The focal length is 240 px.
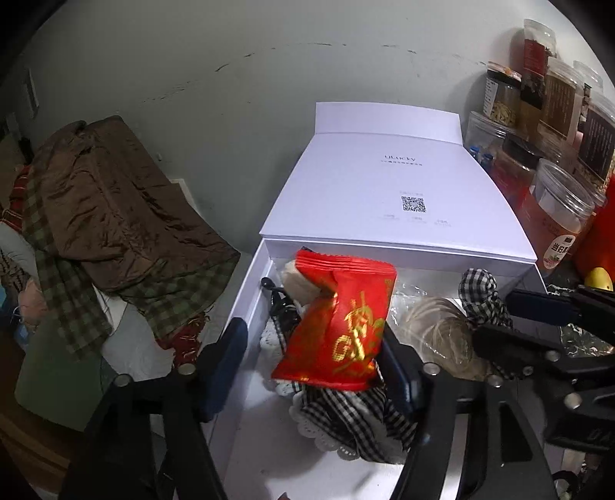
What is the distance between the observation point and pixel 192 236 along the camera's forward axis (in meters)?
0.594

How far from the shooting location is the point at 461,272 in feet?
0.485

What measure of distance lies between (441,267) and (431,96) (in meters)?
0.305

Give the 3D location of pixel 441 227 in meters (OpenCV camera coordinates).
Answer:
(0.098, -0.024, 0.151)

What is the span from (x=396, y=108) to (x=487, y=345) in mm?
321

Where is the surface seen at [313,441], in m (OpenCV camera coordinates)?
(0.004, 0.117, 0.120)

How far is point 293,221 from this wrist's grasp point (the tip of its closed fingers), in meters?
0.075

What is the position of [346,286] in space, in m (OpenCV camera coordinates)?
(0.016, 0.010, 0.095)

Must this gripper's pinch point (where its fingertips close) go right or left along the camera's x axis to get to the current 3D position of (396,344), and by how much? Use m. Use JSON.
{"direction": "right", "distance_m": 0.037}

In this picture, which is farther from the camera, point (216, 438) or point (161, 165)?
point (161, 165)

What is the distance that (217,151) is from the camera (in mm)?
483

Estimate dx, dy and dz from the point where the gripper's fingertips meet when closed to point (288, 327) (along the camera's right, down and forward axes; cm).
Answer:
(-1.1, 0.5, 0.6)

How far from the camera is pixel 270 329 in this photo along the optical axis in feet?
0.493

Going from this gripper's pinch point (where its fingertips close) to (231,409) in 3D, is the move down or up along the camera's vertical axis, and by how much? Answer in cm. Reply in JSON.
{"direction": "down", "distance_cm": 6.0}

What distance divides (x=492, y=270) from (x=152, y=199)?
681 mm

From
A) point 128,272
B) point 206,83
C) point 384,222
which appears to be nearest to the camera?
point 384,222

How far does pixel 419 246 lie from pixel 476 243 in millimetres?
49

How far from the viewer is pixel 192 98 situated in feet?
1.255

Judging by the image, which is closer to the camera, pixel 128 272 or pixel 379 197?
pixel 379 197

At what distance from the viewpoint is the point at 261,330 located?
160 mm

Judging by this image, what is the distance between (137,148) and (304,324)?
25.27 inches

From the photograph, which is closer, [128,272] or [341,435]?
[341,435]

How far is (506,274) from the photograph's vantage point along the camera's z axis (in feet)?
0.450

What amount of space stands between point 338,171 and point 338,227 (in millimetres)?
84

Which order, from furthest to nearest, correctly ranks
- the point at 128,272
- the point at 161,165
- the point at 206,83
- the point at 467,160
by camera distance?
1. the point at 161,165
2. the point at 128,272
3. the point at 206,83
4. the point at 467,160

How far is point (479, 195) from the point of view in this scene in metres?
0.174

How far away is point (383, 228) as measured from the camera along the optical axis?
15.6 cm
